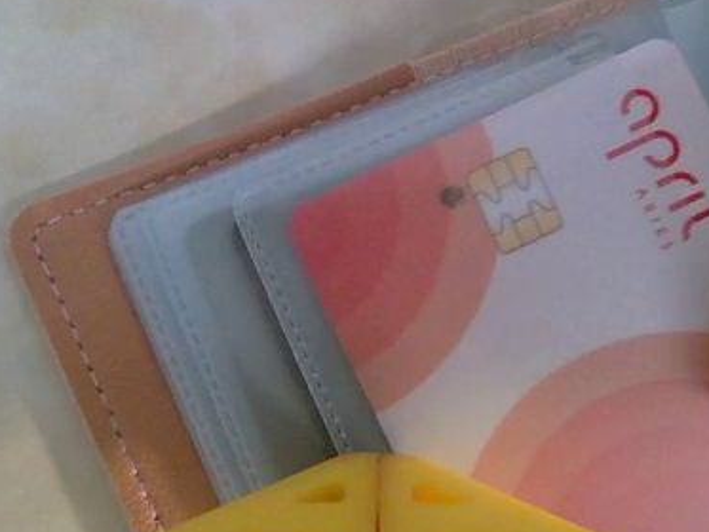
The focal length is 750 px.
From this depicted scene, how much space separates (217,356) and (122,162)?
29 millimetres

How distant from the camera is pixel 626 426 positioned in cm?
8.9

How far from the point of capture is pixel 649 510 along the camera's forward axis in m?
0.09

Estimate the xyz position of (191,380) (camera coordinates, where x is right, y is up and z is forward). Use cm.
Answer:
(-2.0, -1.4, 9.3)

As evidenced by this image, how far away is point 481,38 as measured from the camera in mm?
126

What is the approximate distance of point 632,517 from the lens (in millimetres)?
90

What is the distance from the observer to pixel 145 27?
10.2 centimetres

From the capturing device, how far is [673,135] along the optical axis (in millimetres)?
90

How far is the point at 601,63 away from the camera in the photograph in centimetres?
9.3

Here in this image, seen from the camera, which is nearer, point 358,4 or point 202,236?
point 202,236

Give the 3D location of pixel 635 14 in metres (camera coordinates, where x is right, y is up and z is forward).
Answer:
(0.040, 0.036, 0.104)

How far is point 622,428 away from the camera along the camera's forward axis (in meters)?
0.09

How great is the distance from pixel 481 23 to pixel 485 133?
0.147 feet

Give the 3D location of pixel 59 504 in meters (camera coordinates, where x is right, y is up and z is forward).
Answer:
(-0.036, -0.029, 0.093)

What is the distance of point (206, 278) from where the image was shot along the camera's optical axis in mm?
93

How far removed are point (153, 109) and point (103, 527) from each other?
0.05 m

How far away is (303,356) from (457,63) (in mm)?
59

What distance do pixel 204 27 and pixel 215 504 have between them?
0.212ft

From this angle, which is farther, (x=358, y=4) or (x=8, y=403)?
(x=358, y=4)
